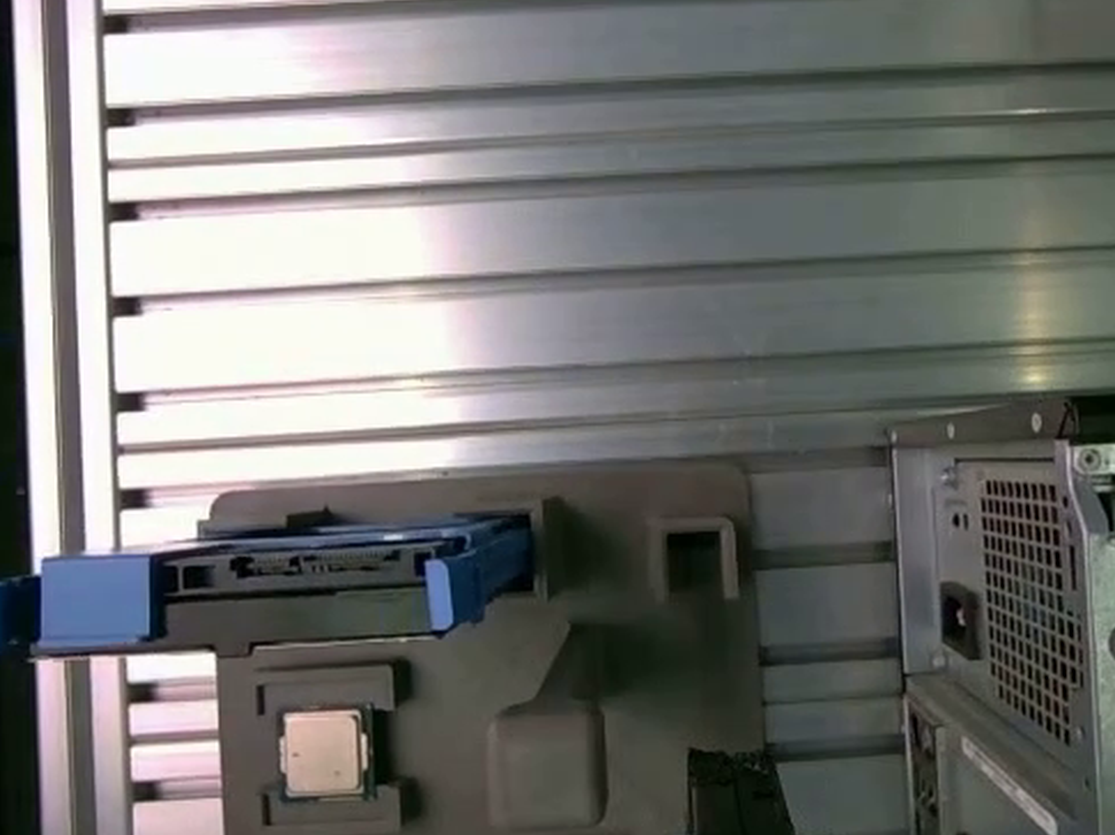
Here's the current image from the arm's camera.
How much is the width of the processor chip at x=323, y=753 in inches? approximately 1.3 in
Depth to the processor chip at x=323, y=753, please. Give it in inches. approximately 13.7 in
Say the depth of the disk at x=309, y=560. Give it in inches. approximately 8.7 in
